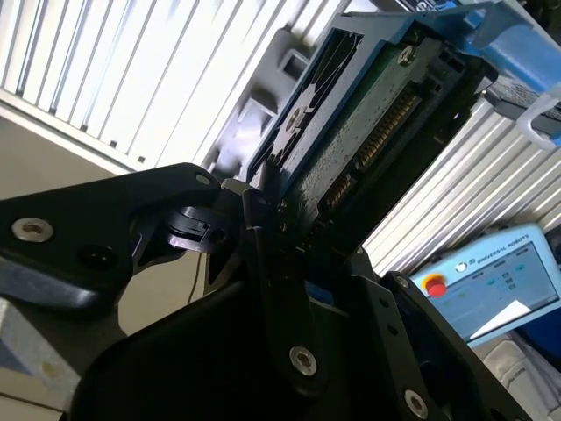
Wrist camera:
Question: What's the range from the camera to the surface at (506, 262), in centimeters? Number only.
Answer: 53.5

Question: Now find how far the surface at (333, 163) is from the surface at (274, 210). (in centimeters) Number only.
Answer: 2.8

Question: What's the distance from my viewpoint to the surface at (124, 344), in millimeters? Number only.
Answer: 63

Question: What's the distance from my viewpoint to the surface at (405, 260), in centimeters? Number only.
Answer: 57.0

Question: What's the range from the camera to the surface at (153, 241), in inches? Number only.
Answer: 4.0

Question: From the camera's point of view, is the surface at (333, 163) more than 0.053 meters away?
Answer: Yes

